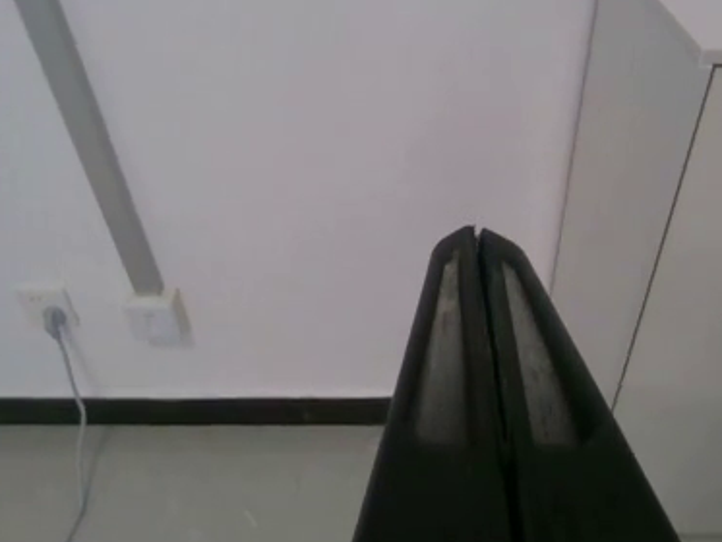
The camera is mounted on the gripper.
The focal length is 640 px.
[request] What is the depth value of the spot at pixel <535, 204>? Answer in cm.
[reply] 64.9 cm.
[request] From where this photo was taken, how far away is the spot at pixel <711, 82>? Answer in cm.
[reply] 32.0 cm.
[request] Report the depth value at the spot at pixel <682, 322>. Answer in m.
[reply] 0.435 m.
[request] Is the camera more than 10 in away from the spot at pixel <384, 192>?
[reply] Yes.
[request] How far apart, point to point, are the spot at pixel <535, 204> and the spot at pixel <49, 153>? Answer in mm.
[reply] 490 mm.
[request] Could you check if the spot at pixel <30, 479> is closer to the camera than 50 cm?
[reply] No.
